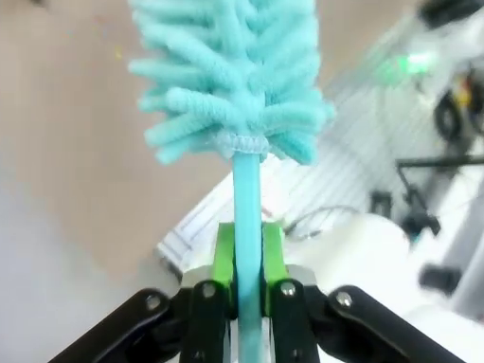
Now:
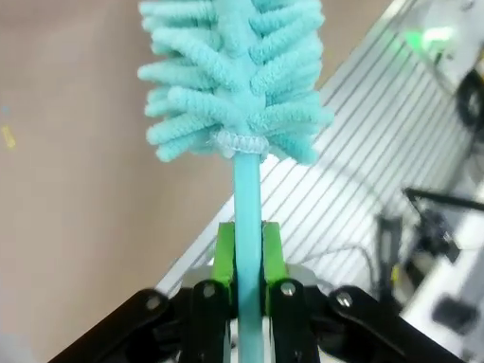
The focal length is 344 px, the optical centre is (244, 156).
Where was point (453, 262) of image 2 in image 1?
[436, 234]
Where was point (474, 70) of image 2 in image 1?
[448, 93]
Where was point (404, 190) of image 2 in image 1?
[395, 166]
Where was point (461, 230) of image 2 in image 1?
[440, 212]
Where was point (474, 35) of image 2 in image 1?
[446, 56]
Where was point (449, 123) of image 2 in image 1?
[427, 130]
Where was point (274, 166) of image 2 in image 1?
hidden
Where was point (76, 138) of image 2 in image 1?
hidden
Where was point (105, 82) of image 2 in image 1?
hidden
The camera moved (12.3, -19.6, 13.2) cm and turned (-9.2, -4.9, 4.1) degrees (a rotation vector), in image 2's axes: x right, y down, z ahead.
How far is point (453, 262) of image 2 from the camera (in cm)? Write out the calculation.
Match in image 1: (436, 234)
Lens distortion: too large to triangulate
Depth by eye ≈ 68.7 cm
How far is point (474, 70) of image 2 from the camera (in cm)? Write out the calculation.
Match in image 1: (448, 93)
Lens distortion: too large to triangulate
Depth by eye ≈ 75.7 cm
